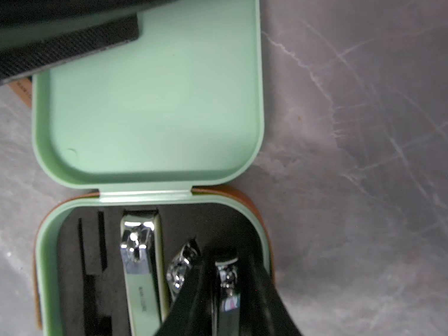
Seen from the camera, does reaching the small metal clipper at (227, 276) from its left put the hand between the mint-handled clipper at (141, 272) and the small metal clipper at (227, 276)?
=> Yes.
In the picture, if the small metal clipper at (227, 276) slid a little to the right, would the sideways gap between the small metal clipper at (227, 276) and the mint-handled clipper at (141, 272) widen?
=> Yes.
